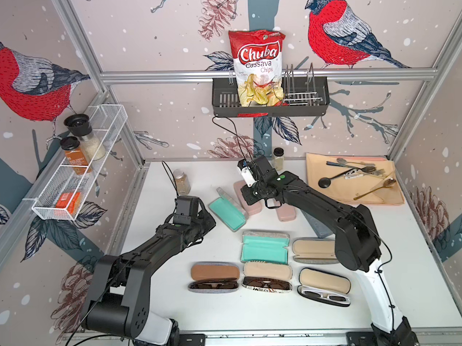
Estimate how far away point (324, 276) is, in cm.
84.7
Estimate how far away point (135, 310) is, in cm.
43.9
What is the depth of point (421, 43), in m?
0.896
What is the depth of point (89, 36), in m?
0.855
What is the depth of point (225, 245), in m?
0.962
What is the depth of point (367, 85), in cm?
102.3
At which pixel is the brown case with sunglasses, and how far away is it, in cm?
(209, 276), 87.3 cm
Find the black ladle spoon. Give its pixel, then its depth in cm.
(324, 182), 113.6 cm
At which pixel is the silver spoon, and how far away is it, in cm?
(340, 160), 120.7 cm
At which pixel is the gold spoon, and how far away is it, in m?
(390, 182), 1.110 m
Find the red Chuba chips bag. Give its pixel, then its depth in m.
(257, 55), 0.832 m
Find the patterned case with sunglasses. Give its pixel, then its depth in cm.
(267, 276), 86.5 cm
